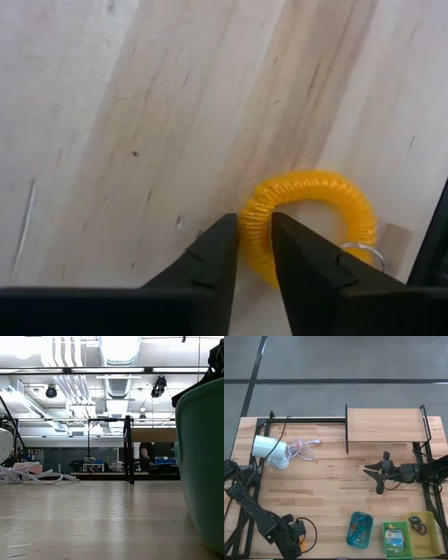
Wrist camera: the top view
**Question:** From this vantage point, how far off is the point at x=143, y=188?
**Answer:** 0.098 m or so.

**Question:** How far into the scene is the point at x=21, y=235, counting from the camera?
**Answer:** Somewhere near 0.092 m.

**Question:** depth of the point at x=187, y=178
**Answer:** Close to 0.100 m.

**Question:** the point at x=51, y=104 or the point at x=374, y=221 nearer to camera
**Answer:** The nearer one is the point at x=51, y=104.

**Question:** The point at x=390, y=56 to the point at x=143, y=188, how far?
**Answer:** They're about 0.101 m apart.

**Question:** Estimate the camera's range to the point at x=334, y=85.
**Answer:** The depth is 0.107 m.

